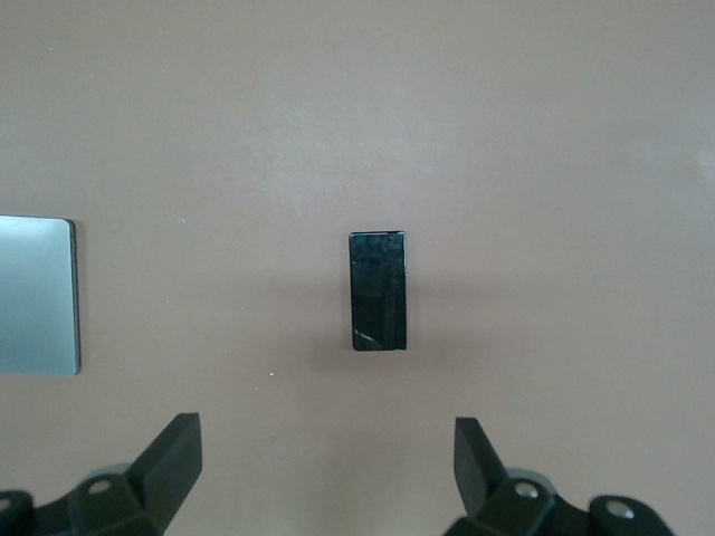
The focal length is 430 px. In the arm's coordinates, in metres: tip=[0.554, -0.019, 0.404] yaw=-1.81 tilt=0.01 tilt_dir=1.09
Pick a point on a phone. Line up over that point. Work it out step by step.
Phone: pixel (380, 289)
Spot straight below the gripper: (352, 280)
Gap right in the picture ≈ 0.037 m
Gap up in the picture ≈ -0.012 m
Picture right, in the arm's axes = (cos(yaw), sin(yaw)) = (cos(-1.81), sin(-1.81)) = (-0.237, -0.972)
Picture up, in the arm's axes = (-sin(yaw), cos(yaw)) = (0.972, -0.237)
Move = gap right · picture right + gap up · picture up = 0.037 · (-0.237, -0.972) + (-0.012) · (0.972, -0.237) = (-0.020, -0.033) m
Target = tip + move = (0.554, -0.019) + (-0.020, -0.033) = (0.534, -0.052) m
Distance to move = √((-0.020)² + (-0.033)²) = 0.039 m
Already lined up (within 0.02 m)? 0.039 ≥ 0.02, so no
